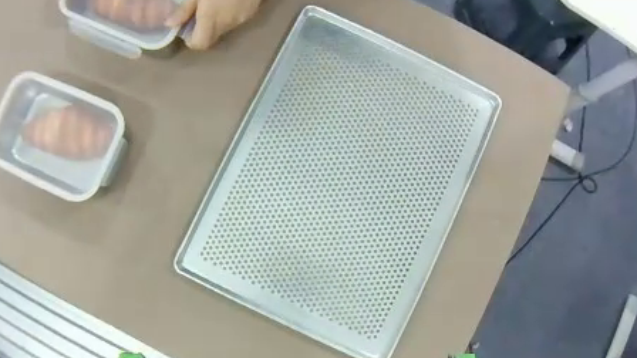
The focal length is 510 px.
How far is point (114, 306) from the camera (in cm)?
65.9
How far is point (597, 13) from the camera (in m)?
0.683
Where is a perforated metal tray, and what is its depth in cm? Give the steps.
Position in the image: (337, 185)
Opposite edges: (276, 320), (411, 50)
Apparent size = √((411 - 276)² + (320 - 50)²) = 302 px
Physical size ≈ 40.8 cm
Distance from the camera = focal length · physical size / apparent size = 510 · 40.8 / 302 = 68.9 cm
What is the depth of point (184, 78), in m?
0.676
